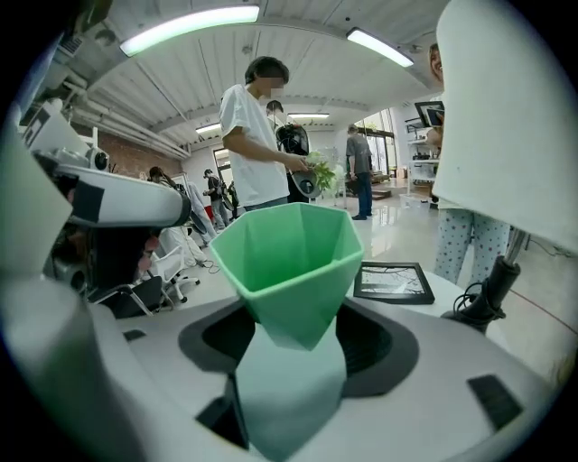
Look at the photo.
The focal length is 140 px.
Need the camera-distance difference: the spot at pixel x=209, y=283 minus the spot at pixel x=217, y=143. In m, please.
-2.20
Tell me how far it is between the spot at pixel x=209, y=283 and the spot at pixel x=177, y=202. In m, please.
1.72
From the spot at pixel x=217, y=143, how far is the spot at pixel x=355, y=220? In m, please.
4.54
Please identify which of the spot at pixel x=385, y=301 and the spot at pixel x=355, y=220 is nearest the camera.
spot at pixel x=385, y=301
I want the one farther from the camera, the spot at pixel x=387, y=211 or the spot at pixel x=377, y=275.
spot at pixel x=387, y=211
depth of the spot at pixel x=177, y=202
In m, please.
0.07
